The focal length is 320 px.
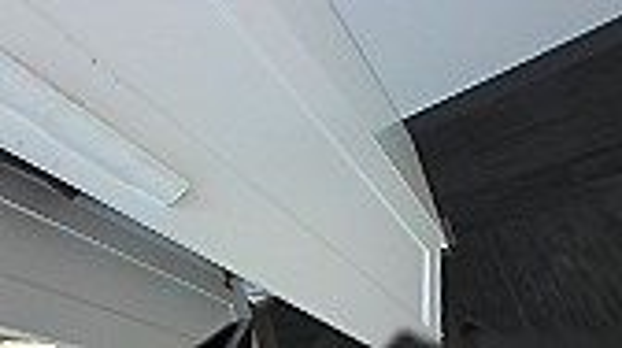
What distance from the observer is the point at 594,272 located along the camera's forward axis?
0.761 m

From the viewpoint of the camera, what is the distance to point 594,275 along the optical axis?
2.482ft
